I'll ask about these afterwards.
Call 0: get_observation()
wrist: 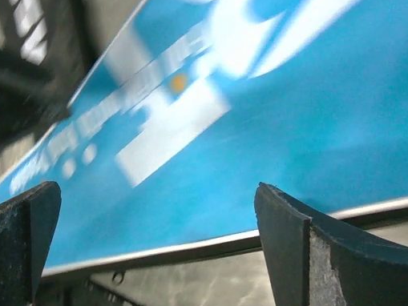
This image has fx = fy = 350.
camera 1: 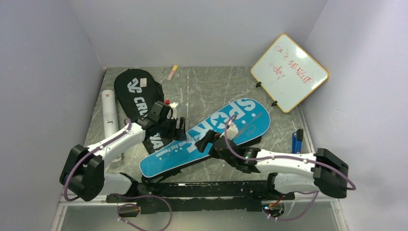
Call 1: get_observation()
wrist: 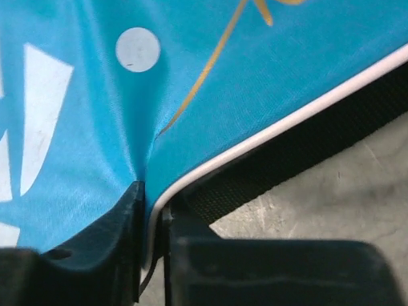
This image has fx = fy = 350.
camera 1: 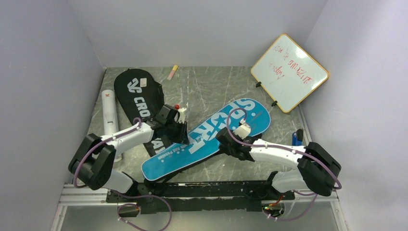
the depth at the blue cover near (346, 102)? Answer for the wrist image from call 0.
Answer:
Roughly 15.4 centimeters from the viewpoint.
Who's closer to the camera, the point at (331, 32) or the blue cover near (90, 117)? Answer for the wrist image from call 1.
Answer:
Closer: the point at (331, 32)
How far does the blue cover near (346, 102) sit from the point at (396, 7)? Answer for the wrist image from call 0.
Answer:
That's roughly 4.0 centimeters.
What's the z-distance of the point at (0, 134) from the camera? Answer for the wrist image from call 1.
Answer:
19.1 centimeters from the camera.
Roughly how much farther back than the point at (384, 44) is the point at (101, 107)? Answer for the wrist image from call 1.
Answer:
4.1 centimeters behind.
